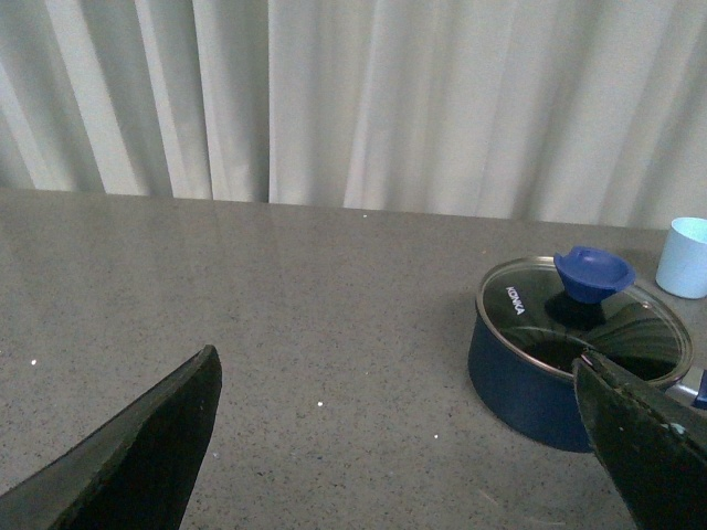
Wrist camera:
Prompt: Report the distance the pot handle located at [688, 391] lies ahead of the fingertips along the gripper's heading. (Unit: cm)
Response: Approximately 16.3 cm.

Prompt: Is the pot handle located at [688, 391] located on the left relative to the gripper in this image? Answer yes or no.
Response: No

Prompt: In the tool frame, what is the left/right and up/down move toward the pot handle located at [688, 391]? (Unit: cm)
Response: 24.7 cm right, then 17.5 cm down.

